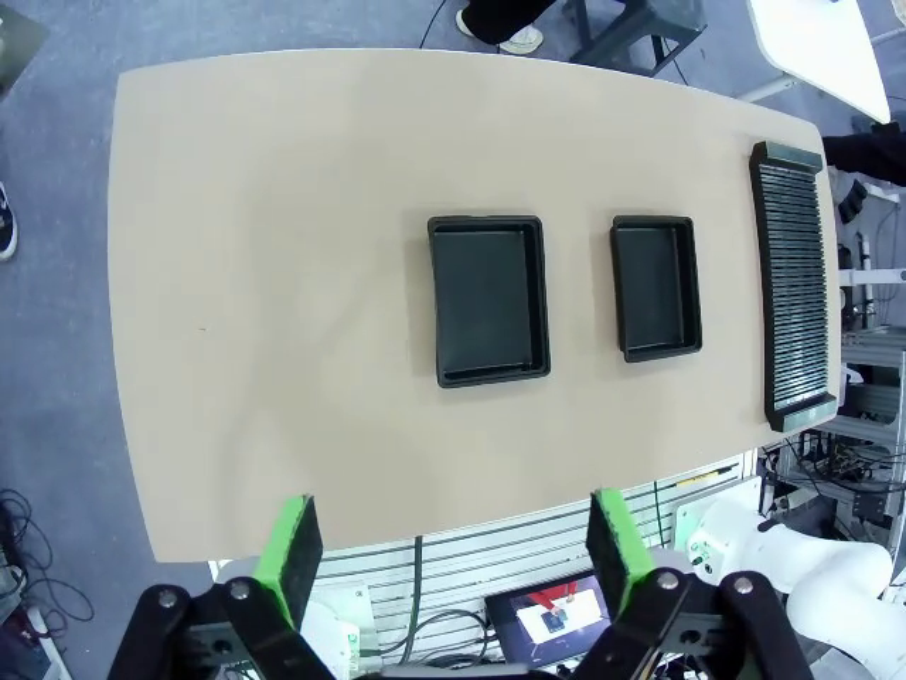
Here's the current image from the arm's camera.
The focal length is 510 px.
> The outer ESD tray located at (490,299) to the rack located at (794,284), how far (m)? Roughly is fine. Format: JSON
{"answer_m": 0.56}
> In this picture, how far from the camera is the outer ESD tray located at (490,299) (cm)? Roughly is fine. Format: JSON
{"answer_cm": 60}
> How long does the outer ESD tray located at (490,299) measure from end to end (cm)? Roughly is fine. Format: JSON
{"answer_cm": 19}
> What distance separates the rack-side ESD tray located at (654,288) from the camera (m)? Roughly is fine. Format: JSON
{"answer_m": 0.67}
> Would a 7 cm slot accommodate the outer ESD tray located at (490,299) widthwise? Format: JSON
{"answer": false}
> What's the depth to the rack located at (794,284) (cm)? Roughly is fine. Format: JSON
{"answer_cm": 73}
